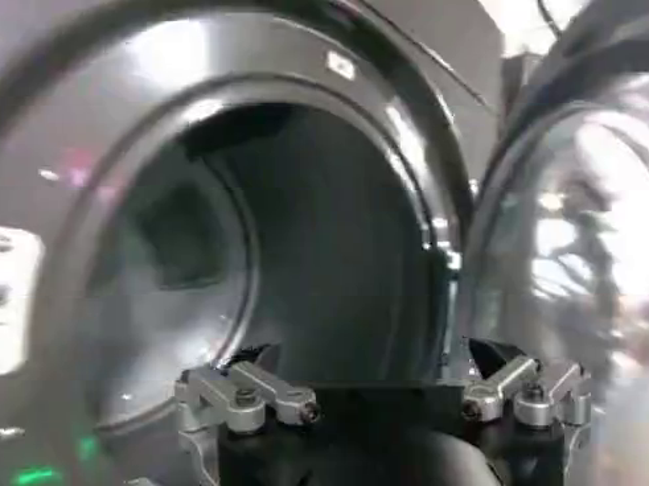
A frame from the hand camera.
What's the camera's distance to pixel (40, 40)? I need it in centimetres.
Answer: 25.8
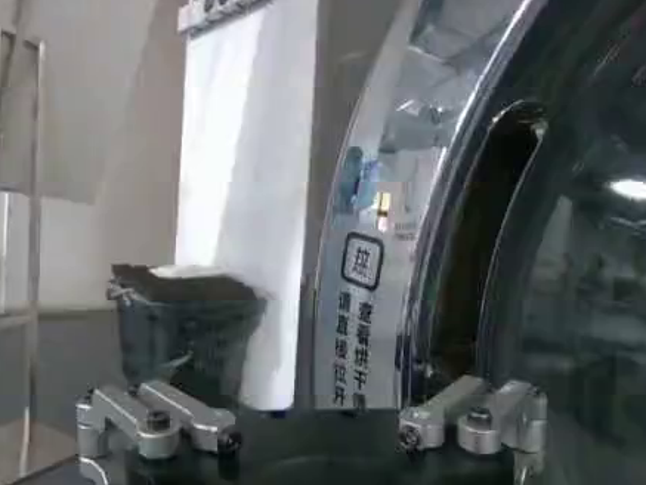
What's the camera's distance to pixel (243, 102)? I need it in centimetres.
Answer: 162.3
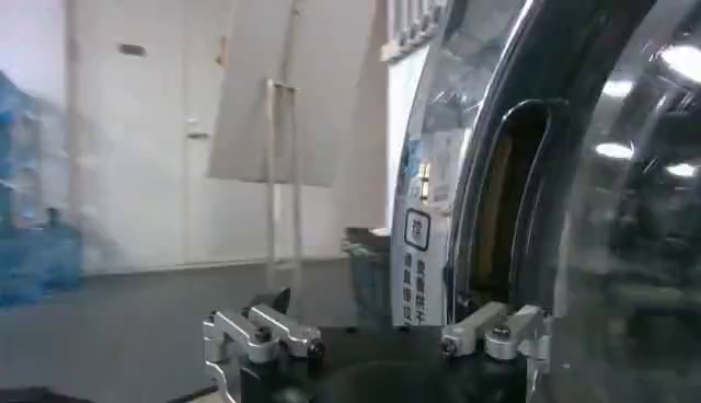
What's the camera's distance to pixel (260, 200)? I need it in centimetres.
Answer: 306.5
